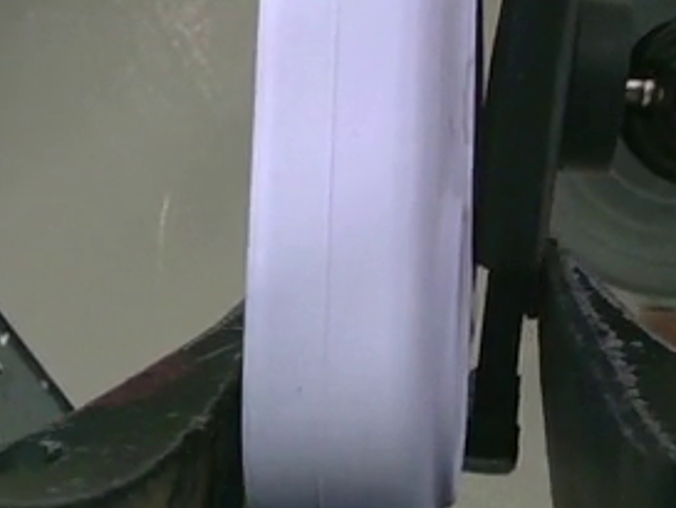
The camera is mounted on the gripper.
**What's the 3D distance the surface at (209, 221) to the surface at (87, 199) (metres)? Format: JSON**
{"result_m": 0.048}

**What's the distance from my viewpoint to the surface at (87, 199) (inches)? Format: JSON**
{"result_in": 14.3}

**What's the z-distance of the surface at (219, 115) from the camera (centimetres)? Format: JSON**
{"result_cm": 34.6}

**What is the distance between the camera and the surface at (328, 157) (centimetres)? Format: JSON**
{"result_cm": 8.0}

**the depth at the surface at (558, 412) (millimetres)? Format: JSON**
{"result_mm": 118}

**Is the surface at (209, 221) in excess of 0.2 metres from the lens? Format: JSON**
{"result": true}

